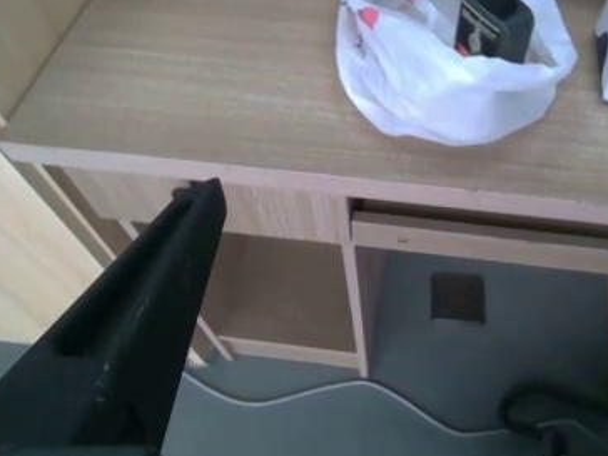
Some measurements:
> What depth would a depth sensor at the camera report for the bag at pixel (445, 49)? No need to be exact. Reply in plain English.
I'd estimate 411 millimetres.
> Along the viewing direction, how far away is the spot at pixel (441, 258)? No need to be exact. Reply in plain English.
Maybe 1214 millimetres.
> How far from the camera would you say the spot at pixel (578, 99) is? No need to be exact. Reply in plain English.
Looks like 499 millimetres.
> Are the camera and the spot at pixel (291, 159) separated by more than 300 millimetres? Answer yes or no.
Yes
> What depth does the camera see the spot at pixel (580, 453) at? No need to be exact. Reply in plain English.
965 millimetres, roughly.
> Measure the straight-line distance from the spot at pixel (578, 99) to the bag at pixel (445, 49). No need to be exact. Reply in plain English.
They're about 181 millimetres apart.
> Say how far the spot at pixel (87, 0) is from the spot at pixel (291, 159). No need to be exact. Reply in plain English.
~330 millimetres
